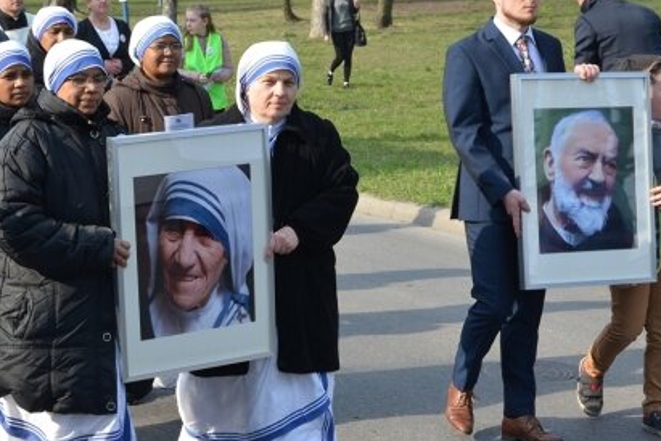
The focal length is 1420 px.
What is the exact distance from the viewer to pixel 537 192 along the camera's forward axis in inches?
254

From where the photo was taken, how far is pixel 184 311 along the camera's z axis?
551 cm

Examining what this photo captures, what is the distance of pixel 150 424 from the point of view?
7028 mm

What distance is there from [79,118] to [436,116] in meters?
14.2

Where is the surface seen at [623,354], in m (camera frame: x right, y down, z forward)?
(1.66, 0.77, 8.22)

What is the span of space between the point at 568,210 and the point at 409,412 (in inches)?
54.5

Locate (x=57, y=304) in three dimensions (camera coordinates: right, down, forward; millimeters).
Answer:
(-1016, 314, 5235)

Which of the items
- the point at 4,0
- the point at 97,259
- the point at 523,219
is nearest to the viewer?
the point at 97,259

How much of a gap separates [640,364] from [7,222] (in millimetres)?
4187

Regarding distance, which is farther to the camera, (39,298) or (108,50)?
(108,50)

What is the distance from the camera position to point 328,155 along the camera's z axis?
5.85 meters

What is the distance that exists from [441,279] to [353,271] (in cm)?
71

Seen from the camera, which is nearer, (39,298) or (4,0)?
(39,298)

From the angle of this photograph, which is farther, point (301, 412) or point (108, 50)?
point (108, 50)

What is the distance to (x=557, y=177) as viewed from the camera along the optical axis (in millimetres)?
6480

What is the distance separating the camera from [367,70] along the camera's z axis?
27146 mm

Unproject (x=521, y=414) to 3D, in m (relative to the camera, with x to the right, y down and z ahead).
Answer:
(0.87, 0.88, 6.56)

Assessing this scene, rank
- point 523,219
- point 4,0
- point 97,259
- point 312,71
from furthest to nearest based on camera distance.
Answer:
point 312,71
point 4,0
point 523,219
point 97,259

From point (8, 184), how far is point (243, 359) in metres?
1.18

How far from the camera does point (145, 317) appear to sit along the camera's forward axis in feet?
17.8

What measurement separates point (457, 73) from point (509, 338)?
4.03ft

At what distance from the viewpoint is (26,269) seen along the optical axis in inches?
208

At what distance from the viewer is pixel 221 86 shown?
12.1m
